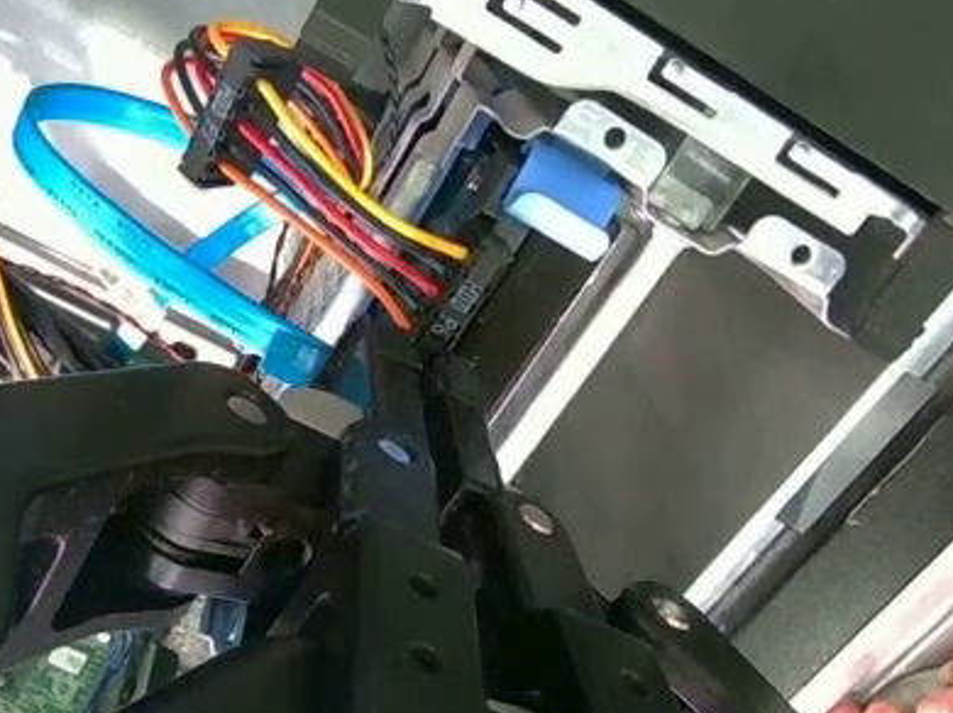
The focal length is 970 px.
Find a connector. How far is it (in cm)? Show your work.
Position in the image: (255, 62)
Edge pixels: (205, 185), (275, 46)
Size in pixels = √((275 − 205)² + (185 − 46)²) = 156 px
Real size ≈ 2.5 cm
Distance from the camera = focal length × real size / size in pixels = 970 × 2.5 / 156 = 15.5 cm
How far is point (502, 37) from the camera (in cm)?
12.8
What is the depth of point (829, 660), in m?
0.169
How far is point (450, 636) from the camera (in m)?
0.085
